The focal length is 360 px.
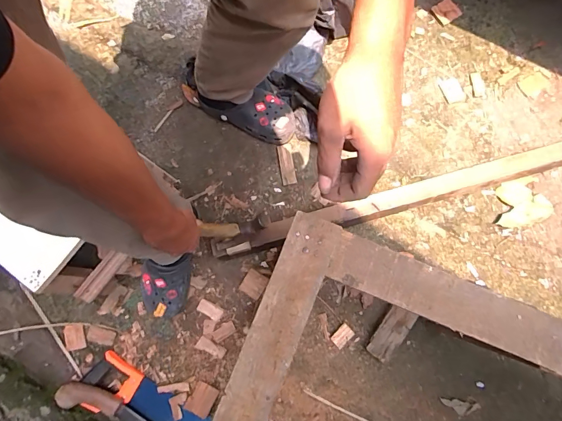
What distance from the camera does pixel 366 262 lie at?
427 mm

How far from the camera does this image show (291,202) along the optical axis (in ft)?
2.830

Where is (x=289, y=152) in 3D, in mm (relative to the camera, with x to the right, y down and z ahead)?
(24, -144, 890)

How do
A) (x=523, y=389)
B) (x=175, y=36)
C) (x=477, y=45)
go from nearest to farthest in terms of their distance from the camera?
(x=523, y=389), (x=477, y=45), (x=175, y=36)

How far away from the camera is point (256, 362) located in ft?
1.301

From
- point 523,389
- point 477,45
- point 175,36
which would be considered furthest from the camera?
point 175,36

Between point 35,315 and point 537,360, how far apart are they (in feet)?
3.193

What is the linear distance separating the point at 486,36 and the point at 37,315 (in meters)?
1.278

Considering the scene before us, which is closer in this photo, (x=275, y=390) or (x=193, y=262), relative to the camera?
(x=275, y=390)

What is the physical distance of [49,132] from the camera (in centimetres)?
27.5

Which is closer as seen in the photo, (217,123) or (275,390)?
(275,390)

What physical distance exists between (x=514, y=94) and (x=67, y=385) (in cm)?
123.1

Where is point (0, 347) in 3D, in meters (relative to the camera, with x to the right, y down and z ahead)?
(-0.617, 0.304, 0.841)

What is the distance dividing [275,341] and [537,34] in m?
1.017

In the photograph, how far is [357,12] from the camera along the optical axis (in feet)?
0.863

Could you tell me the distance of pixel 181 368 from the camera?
818 mm

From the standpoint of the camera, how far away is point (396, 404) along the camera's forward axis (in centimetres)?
76.6

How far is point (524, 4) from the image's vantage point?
3.014 feet

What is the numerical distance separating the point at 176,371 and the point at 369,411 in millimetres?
433

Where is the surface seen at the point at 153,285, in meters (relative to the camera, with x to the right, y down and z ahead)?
(-0.264, 0.156, 0.772)

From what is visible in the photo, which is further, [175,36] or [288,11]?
[175,36]

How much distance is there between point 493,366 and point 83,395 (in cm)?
88.7

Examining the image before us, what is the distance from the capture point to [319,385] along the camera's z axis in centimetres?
78.5
